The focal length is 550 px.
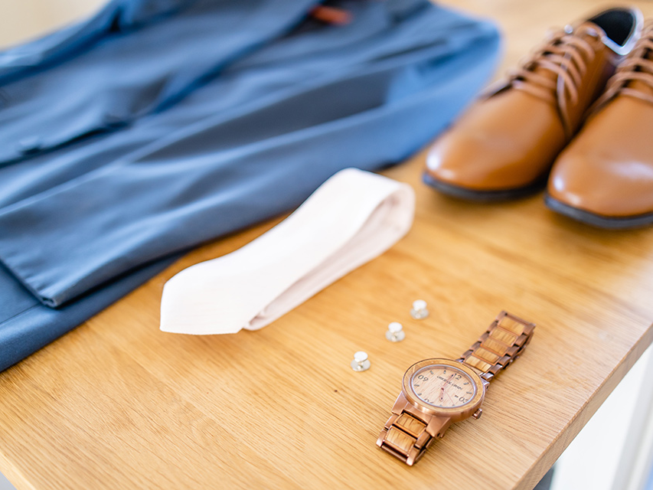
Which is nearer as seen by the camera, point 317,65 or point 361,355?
point 361,355

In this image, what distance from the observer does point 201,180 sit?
1.78ft

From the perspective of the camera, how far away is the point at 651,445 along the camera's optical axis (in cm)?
57

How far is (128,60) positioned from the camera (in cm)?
76

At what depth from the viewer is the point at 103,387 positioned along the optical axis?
1.30ft

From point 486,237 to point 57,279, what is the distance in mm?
373

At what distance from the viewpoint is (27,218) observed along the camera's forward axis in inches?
19.1

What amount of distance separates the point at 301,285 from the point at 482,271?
0.51 ft

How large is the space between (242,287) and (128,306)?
0.11m

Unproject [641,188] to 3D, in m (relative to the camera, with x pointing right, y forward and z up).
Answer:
(0.27, 0.46, 0.05)

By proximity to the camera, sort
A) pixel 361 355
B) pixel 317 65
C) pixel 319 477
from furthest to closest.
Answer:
pixel 317 65 > pixel 361 355 > pixel 319 477

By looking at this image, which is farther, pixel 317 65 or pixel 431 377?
pixel 317 65

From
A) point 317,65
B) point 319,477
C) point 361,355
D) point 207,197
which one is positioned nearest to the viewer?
point 319,477

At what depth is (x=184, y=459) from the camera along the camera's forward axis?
0.34m

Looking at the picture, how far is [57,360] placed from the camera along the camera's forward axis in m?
0.42

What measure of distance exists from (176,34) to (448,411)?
707mm

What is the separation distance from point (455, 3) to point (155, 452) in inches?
38.6

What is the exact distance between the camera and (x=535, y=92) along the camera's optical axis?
1.79ft

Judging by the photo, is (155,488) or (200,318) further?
(200,318)

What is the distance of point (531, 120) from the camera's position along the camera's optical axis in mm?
531

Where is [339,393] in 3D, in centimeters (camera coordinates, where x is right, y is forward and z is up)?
(1, 38, -10)

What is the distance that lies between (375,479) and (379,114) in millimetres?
397

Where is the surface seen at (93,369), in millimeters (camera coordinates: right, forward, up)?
(-173, 411, -92)
